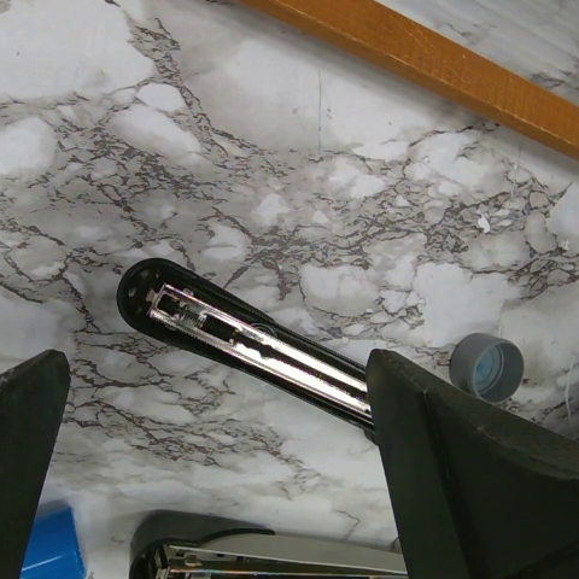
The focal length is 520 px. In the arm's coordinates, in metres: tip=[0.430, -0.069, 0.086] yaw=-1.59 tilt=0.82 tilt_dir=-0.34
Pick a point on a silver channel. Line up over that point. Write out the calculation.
Silver channel: pixel (340, 389)
Where the gripper would land: (177, 329)
Error right in the image ≈ 0.067 m
Error up in the image ≈ -0.027 m
Image right, in the arm's axes = (cos(yaw), sin(yaw)) = (cos(-1.59), sin(-1.59)) = (-0.019, -1.000)
Image up, in the arm's axes = (-sin(yaw), cos(yaw)) = (1.000, -0.019)
Move = error right × image right + error up × image up = 0.067 × (-0.019, -1.000) + (-0.027) × (1.000, -0.019) = (-0.028, -0.066) m
New position = tip + move = (0.430, -0.069) + (-0.028, -0.066) = (0.402, -0.135) m
Length of the move = √((-0.028)² + (-0.066)²) = 0.072 m
Lined up already (within 0.02 m)? 0.072 ≥ 0.02, so no
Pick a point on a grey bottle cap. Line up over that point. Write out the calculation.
Grey bottle cap: pixel (486, 361)
Where the gripper would land: (177, 329)
Error right in the image ≈ 0.152 m
Error up in the image ≈ -0.024 m
Image right, in the arm's axes = (cos(yaw), sin(yaw)) = (cos(-1.59), sin(-1.59)) = (-0.019, -1.000)
Image up, in the arm's axes = (-sin(yaw), cos(yaw)) = (1.000, -0.019)
Move = error right × image right + error up × image up = 0.152 × (-0.019, -1.000) + (-0.024) × (1.000, -0.019) = (-0.027, -0.152) m
New position = tip + move = (0.430, -0.069) + (-0.027, -0.152) = (0.403, -0.221) m
Length of the move = √((-0.027)² + (-0.152)²) = 0.154 m
Lined up already (within 0.02 m)? 0.154 ≥ 0.02, so no
